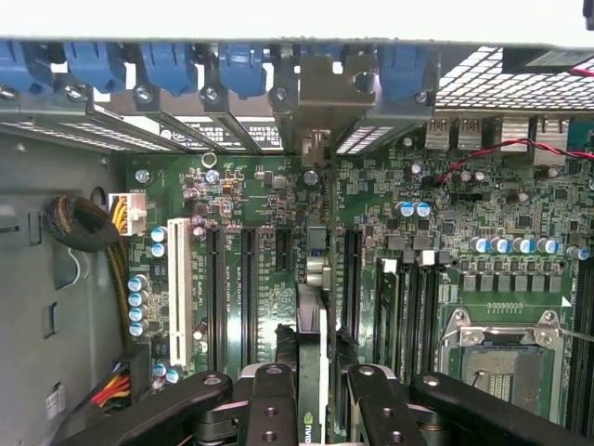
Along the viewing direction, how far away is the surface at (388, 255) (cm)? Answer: 22.0 cm.
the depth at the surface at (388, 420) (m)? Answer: 0.078 m.
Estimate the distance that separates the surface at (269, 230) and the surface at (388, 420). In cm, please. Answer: 15.1 cm.
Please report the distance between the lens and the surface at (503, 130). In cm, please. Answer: 18.6 cm.
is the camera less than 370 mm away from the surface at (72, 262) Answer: Yes.
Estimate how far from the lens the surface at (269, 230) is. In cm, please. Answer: 22.0 cm.
